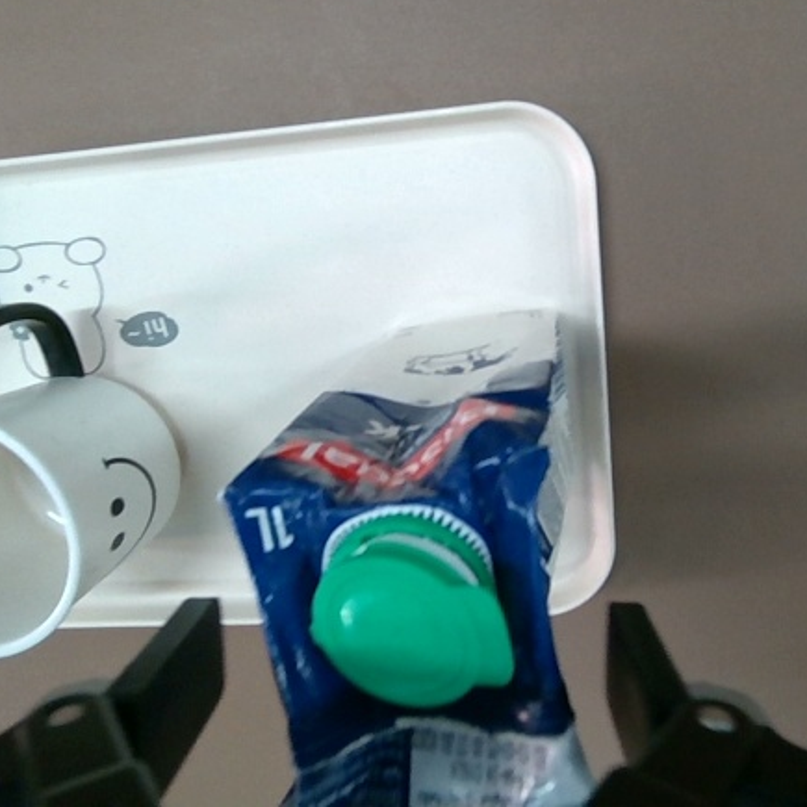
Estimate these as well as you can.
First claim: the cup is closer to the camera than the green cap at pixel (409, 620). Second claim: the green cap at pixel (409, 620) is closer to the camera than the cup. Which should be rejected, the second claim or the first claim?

The first claim

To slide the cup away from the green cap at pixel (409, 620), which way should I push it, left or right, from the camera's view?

Left

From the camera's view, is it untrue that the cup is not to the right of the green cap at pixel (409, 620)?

No

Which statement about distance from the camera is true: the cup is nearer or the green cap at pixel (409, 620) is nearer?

The green cap is nearer

